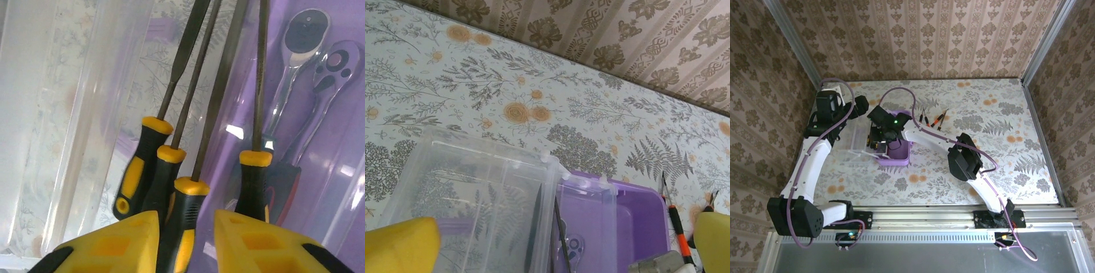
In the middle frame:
Which way should you move, and how far in each direction, so you point directly at the orange-handled screwdriver @ (678,229), in millimetres? Positive means left and down.

(-187, +248)

Estimate the camera's range to the orange-handled screwdriver @ (678,229). Answer in millimetres.

414

If you want to line up with the lid @ (474,199), is it a left or a right move?

left

Tell me whether the case @ (638,219) sits left of the fingers. (Y/N)

N.

Along the approach direction, how far is the lid @ (474,199) past the fingertips, in millimetres?

190

